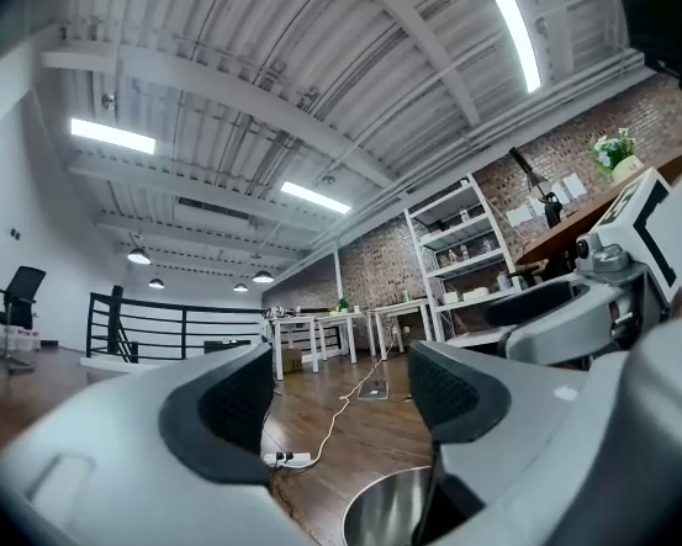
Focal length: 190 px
### what is distance of the spot at pixel (193, 301) to the camera
1: 510 cm 2: 357 cm
1: 510 cm

### Please report the distance between the lens and the spot at pixel (297, 260).
1: 563 cm 2: 354 cm
1: 563 cm

### Which is the more faraway one, the spot at pixel (179, 270) or the spot at pixel (414, 298)?
1: the spot at pixel (414, 298) 2: the spot at pixel (179, 270)
2: the spot at pixel (179, 270)

### Need depth of the spot at pixel (331, 233) from the camera.
1: 609 cm 2: 284 cm 3: 892 cm 4: 416 cm
4: 416 cm

### What is the distance between the camera and the spot at pixel (326, 104)?
1: 172 cm 2: 269 cm
1: 172 cm

### What distance separates the spot at pixel (326, 104) from the spot at pixel (331, 233)?
1: 573 cm 2: 269 cm
2: 269 cm

### Estimate the distance between the camera and the spot at pixel (178, 243).
1: 650 cm 2: 1030 cm 3: 411 cm 4: 260 cm
3: 411 cm

